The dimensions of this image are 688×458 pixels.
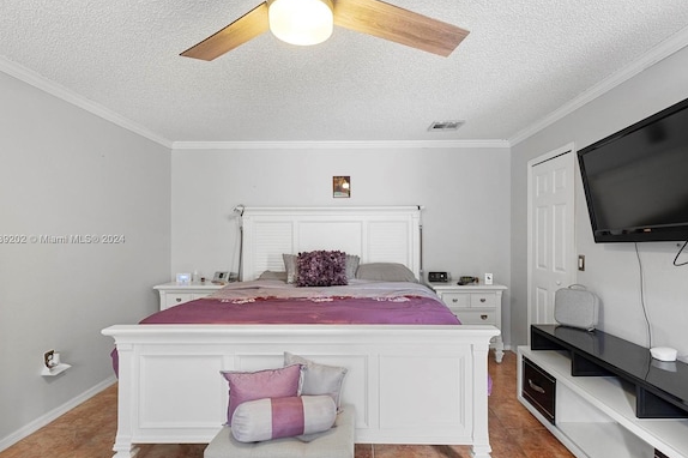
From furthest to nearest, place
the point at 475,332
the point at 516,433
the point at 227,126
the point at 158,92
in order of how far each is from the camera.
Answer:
the point at 227,126 → the point at 158,92 → the point at 516,433 → the point at 475,332

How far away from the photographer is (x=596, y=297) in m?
2.55

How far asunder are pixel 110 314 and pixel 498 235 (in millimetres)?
4133

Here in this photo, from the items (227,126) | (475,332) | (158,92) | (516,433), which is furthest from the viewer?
(227,126)

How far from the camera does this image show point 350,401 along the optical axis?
2007 millimetres

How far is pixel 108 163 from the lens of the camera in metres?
3.46

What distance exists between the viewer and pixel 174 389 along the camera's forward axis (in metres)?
2.04

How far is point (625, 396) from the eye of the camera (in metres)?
1.95

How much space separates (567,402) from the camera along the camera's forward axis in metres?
2.37

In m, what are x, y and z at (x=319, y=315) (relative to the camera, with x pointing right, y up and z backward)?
(-0.15, -0.55, -2.32)

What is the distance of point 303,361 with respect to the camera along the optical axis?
1.88m

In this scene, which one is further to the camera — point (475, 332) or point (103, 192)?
point (103, 192)

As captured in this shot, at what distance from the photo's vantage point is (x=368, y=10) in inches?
57.5

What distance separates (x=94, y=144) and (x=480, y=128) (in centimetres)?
365

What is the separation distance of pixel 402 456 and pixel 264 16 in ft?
7.94

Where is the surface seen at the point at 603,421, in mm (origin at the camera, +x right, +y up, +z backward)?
(1706, -1265, -2337)

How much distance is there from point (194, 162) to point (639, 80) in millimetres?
4252

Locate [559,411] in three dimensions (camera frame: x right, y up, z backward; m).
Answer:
(1.43, -1.21, -2.37)

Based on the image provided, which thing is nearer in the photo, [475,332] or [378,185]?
[475,332]

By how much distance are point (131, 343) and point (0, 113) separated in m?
1.78

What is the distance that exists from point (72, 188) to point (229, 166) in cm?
170

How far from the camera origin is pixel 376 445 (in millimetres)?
2319

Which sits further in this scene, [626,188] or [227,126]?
[227,126]
